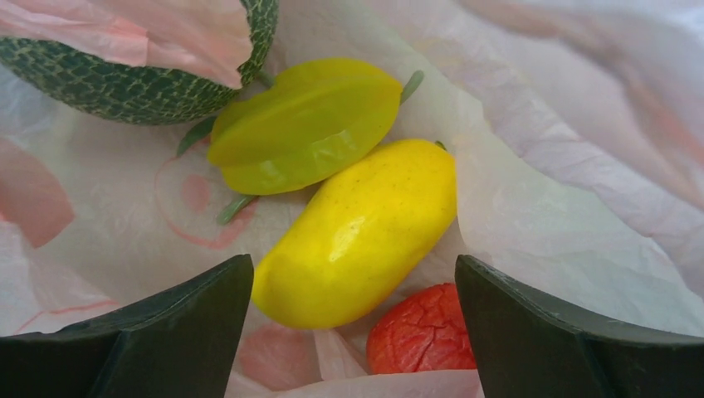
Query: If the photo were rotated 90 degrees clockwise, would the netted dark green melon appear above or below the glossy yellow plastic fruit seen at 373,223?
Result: Above
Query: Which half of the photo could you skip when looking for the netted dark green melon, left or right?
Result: Right
